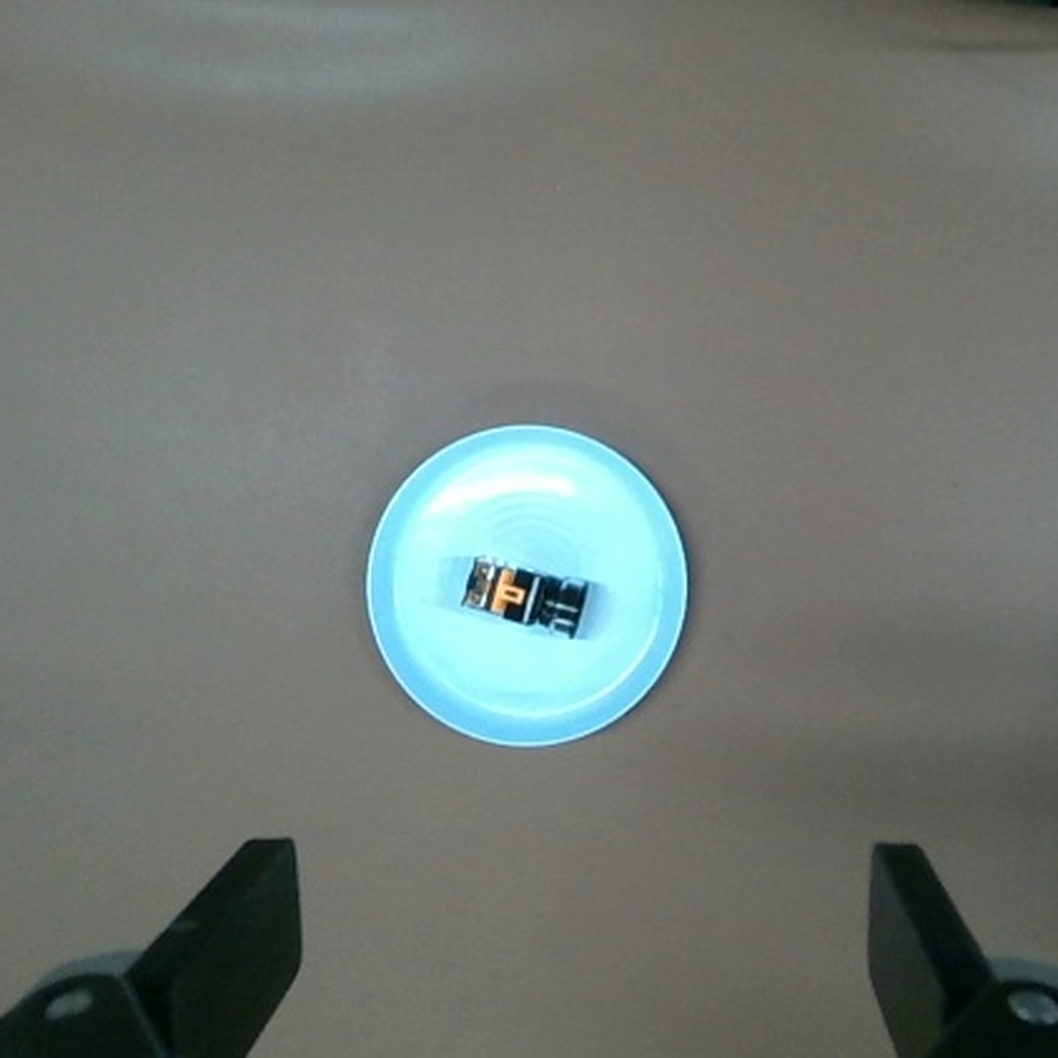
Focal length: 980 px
**width check, the light blue plate vs 80 mm: is it wider
(Y/N)**
Y

**please estimate depth for the light blue plate
[millimetres]**
575

